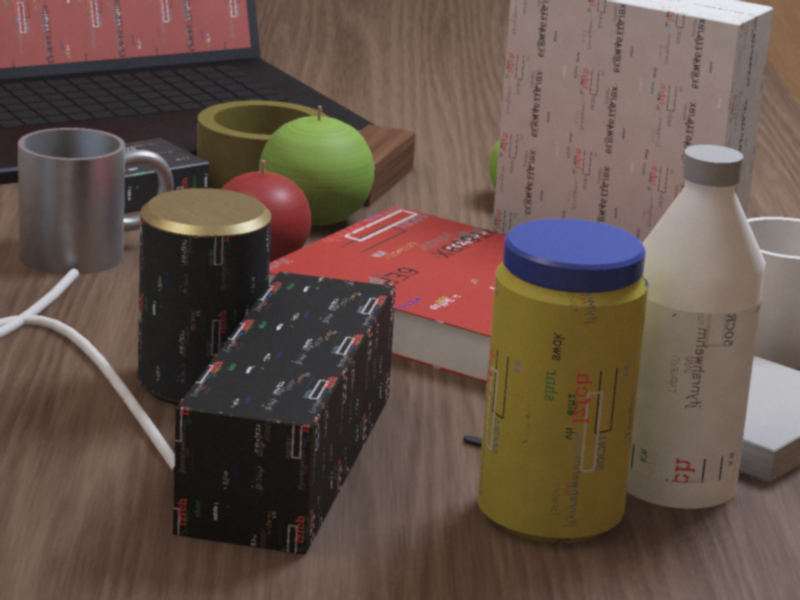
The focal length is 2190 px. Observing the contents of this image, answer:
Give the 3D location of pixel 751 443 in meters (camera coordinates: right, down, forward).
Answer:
(0.193, 0.079, 1.203)

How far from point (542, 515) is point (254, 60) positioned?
2.900 feet

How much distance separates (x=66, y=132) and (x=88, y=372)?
240 mm

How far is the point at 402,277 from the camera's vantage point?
54.30 inches

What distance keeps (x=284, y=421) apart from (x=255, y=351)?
88 mm

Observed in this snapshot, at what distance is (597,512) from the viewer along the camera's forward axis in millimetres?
1115

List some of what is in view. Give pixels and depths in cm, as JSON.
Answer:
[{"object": "bottle", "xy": [697, 339], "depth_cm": 113.2}, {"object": "jar", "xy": [562, 379], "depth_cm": 108.2}]

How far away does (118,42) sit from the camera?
1.857 metres

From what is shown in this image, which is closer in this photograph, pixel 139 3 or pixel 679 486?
pixel 679 486

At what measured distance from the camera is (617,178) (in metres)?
1.446

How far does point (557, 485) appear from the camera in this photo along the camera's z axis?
3.617 feet

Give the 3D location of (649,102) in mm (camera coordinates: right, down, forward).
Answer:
(162, -128, 1418)

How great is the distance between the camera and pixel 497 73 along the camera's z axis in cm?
196.3

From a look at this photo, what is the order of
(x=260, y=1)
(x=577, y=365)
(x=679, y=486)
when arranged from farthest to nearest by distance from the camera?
(x=260, y=1)
(x=679, y=486)
(x=577, y=365)

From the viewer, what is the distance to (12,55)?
1.812m

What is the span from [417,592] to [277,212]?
430 mm

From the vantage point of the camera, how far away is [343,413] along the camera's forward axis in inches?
44.99

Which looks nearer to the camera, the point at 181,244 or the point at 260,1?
the point at 181,244
